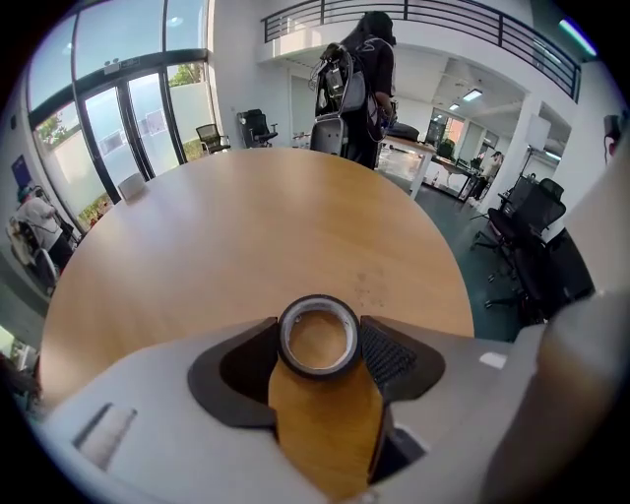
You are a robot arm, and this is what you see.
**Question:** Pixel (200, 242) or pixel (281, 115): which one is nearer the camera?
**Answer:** pixel (200, 242)

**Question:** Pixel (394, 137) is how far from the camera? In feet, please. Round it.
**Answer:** 4

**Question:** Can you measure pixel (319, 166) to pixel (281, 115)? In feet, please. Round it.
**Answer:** 15

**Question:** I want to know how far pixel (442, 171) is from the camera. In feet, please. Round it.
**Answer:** 7

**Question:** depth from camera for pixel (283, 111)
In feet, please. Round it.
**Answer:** 10

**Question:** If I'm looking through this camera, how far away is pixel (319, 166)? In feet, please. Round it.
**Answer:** 1

